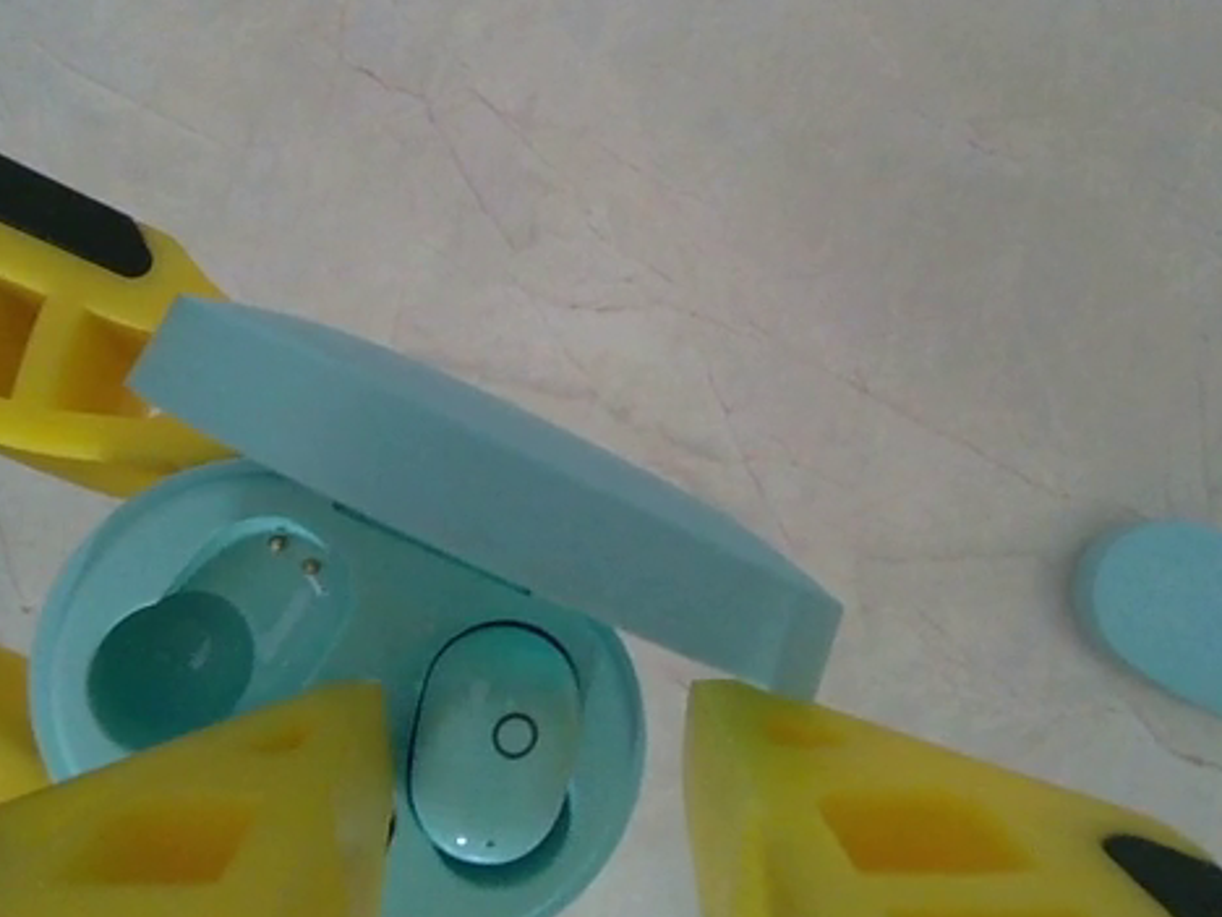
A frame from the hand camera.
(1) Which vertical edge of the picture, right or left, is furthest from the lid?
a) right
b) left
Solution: a
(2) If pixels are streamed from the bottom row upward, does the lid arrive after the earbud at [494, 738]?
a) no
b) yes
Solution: b
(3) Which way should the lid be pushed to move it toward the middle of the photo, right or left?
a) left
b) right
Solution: b
